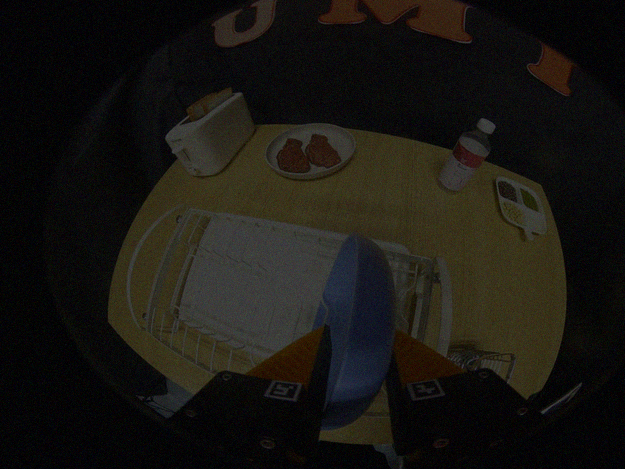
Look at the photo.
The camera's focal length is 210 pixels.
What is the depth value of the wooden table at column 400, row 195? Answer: 36.1 centimeters
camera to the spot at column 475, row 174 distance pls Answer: 36.3 centimeters
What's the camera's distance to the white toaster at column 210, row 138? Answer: 36.7 centimeters
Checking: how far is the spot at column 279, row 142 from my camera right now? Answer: 45.4 centimeters
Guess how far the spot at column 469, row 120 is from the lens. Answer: 34.1 centimeters
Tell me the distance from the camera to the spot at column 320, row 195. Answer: 38.5 centimeters
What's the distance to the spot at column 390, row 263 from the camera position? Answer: 29.7 centimeters
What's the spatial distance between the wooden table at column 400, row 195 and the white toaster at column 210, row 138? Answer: 40.8 centimeters
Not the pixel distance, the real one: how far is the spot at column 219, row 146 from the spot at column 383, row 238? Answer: 40.7 centimeters
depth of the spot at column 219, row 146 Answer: 40.6 centimeters
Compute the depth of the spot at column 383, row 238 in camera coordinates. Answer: 32.8 centimeters
